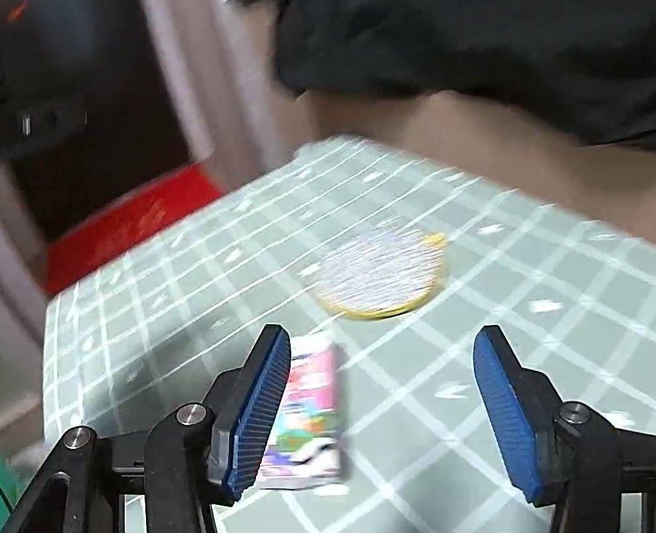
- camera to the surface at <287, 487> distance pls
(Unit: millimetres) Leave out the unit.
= 227
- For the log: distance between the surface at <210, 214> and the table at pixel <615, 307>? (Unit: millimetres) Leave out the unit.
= 486
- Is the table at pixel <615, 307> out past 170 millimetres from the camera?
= yes
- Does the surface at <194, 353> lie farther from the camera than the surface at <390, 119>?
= no
